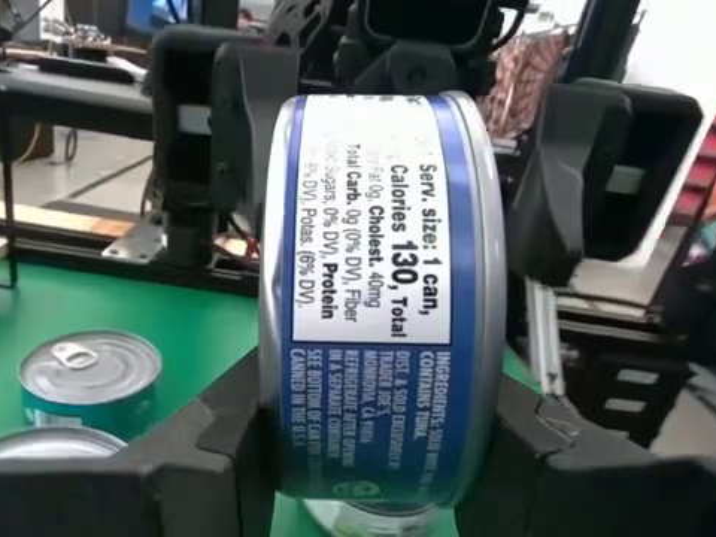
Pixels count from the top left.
Q1. If the image were mirrored left to right before planning, on which side, left or right, would the tin at (44,442) appear?
A1. right

Q2. Suppose a robot must pull the tin at (44,442), not push it, so it lines up with the image centre. Which side of the tin at (44,442) should the gripper hold, right or left?
A2. right

